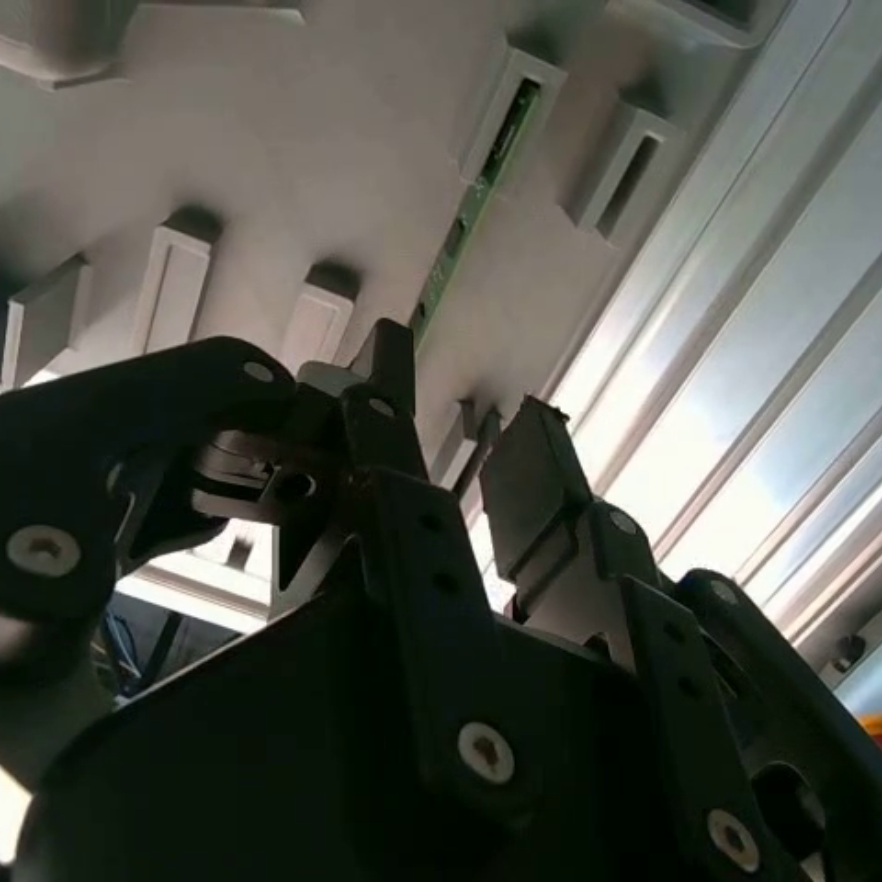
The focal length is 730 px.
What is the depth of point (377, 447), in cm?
10.9
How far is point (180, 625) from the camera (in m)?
1.38
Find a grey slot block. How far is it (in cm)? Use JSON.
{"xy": [610, 201], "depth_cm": 20.8}
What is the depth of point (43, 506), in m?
0.07
